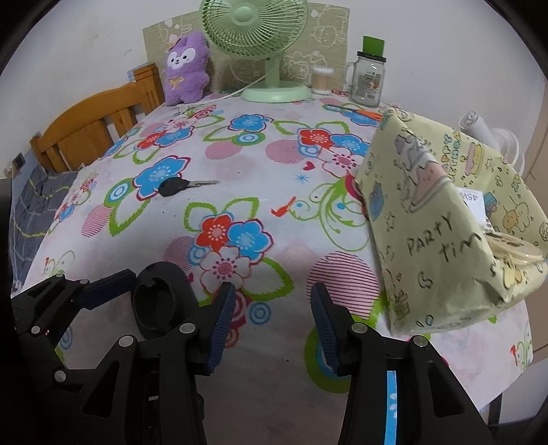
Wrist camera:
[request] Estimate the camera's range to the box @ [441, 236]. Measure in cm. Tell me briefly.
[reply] It's roughly 7.7 cm from the lens.
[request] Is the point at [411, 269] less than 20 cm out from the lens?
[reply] yes
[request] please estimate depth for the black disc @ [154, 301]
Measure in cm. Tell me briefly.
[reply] Looks like 13.3 cm.
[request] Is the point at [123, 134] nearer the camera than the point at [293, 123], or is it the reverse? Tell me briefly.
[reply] The point at [293, 123].
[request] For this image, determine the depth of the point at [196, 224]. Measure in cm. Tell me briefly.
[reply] That's 19.0 cm.
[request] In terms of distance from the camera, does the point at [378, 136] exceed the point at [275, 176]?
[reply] no
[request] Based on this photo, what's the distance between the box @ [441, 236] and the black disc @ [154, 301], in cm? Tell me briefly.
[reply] Just about 18.3 cm.
